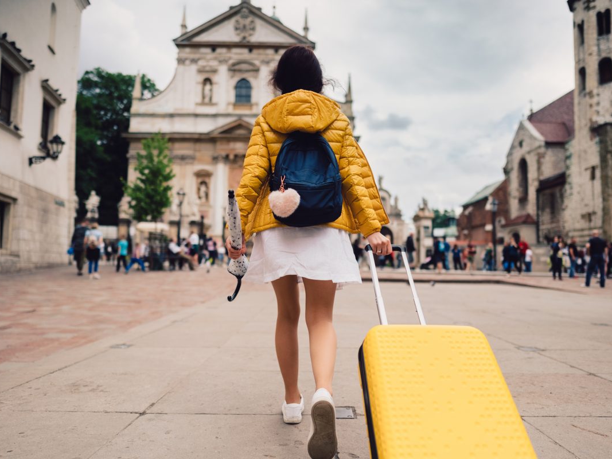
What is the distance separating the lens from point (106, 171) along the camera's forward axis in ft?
144

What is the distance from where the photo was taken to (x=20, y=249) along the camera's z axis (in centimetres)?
1378

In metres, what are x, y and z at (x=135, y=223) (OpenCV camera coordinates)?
(-11.31, -0.40, 30.86)

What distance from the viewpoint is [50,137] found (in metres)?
16.9

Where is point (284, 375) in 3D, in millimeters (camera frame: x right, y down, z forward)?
(-107, 721, 2273)

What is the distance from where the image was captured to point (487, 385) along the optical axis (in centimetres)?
153

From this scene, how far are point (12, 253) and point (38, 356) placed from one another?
11443 millimetres

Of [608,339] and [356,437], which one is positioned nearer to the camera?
[356,437]

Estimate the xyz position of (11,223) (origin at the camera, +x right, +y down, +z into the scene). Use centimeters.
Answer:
(-839, -17, 1335)

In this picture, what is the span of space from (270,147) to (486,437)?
149 centimetres

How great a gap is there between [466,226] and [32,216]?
49.8 metres

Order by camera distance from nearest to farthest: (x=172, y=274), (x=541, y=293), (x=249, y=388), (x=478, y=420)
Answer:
(x=478, y=420)
(x=249, y=388)
(x=541, y=293)
(x=172, y=274)

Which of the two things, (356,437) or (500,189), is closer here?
(356,437)

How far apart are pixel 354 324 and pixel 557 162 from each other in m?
37.1

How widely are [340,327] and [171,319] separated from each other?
2310mm

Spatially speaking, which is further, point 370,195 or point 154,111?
point 154,111

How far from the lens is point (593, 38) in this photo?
96.6 ft

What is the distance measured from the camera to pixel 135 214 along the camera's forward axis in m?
30.4

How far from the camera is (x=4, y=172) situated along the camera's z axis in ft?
42.3

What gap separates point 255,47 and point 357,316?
33.3 m

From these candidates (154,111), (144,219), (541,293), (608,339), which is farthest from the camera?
(154,111)

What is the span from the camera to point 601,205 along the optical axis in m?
28.4

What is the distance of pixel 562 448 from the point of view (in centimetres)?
193
